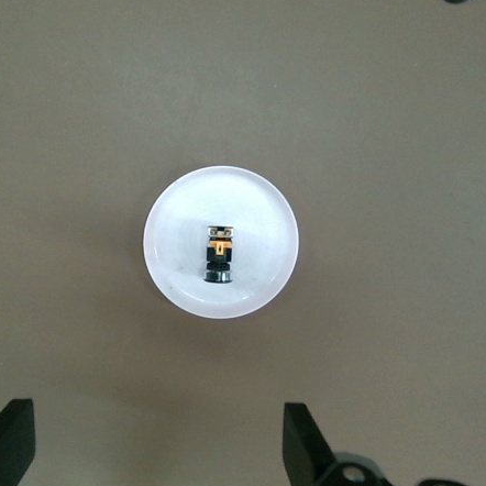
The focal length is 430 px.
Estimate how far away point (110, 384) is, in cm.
56.6
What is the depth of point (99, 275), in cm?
53.5
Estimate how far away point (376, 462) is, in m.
0.582
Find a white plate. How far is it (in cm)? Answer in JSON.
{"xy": [230, 196], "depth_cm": 50.8}
